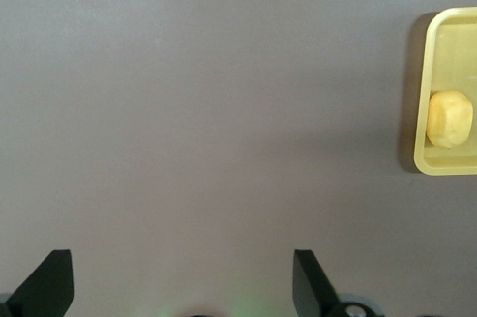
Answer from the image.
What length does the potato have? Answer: 9.2 centimetres
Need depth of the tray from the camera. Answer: 58.7 centimetres
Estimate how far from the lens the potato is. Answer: 57.2 centimetres
